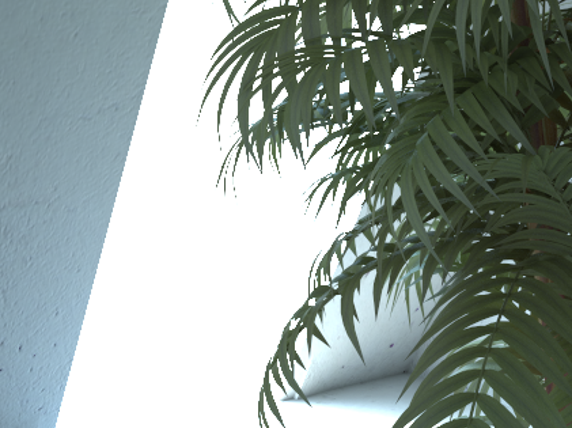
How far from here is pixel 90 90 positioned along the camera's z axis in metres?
2.20

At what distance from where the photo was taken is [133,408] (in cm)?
322

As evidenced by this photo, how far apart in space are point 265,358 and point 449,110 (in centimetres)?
234

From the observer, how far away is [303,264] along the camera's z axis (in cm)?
311

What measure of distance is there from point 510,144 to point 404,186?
0.67ft

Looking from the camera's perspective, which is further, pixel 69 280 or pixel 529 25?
pixel 69 280

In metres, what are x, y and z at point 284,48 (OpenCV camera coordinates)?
(0.00, -0.14, 1.00)

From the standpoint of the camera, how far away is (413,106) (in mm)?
1135

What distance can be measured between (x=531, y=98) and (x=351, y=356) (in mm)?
2328

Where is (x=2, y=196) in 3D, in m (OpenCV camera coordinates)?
(-0.54, -0.03, 2.28)

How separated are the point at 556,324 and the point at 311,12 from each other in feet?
1.14

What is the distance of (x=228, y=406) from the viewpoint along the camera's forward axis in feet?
10.7

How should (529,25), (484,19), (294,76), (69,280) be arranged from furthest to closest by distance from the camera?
(69,280)
(529,25)
(484,19)
(294,76)

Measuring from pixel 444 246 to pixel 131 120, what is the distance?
46.9 inches

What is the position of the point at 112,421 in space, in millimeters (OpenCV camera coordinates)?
(-451, 538, 3137)

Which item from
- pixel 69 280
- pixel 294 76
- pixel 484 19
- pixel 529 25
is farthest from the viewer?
pixel 69 280

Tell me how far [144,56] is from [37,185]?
1.10ft

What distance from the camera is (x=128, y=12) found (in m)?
2.12

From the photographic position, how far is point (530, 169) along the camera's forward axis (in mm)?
1053

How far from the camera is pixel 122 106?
2269 millimetres

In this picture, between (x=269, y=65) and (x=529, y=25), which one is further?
(x=529, y=25)

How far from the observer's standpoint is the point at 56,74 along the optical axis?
84.1 inches

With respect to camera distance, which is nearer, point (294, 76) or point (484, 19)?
point (294, 76)
